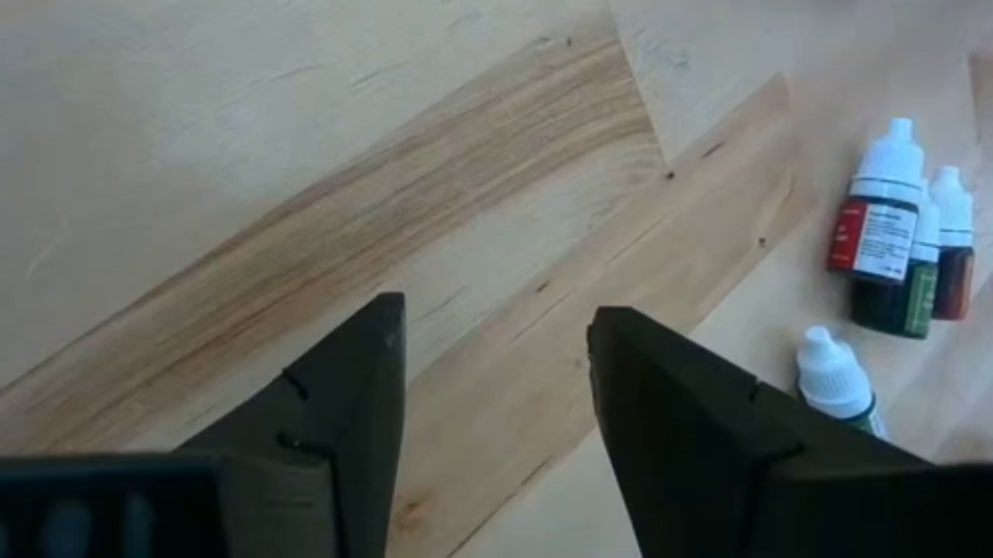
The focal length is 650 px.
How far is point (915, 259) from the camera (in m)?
0.188
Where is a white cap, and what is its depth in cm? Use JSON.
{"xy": [833, 385], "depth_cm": 17.9}
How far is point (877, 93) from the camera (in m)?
0.195
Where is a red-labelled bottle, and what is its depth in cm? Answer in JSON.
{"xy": [873, 233], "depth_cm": 18.0}
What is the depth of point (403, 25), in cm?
11.7
